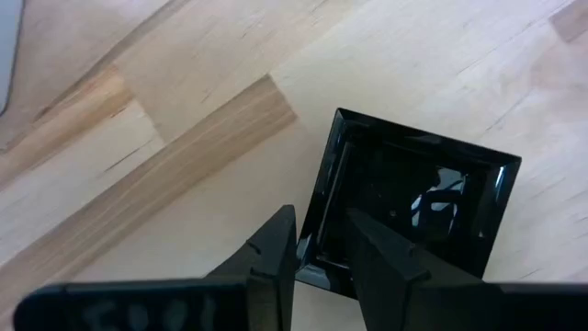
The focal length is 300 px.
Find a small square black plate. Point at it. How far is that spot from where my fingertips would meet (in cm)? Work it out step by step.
Where the fingertips would meet: pixel (324, 220), depth ≈ 11.0 cm
Small square black plate: pixel (425, 180), depth ≈ 10.9 cm
Forward = object depth - fingertip depth = 10.9 - 11.0 = -0.1 cm
Right of the fingertips ≈ 3.7 cm
Down from the fingertips ≈ -1.4 cm
Straight-line distance = sqrt(forward^2 + right^2 + down^2) = sqrt((-0.1)^2 + 3.7^2 + (-1.4)^2) = 4.0 cm
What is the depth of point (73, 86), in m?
0.129
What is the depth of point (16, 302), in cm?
13.7
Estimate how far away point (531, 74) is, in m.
0.108
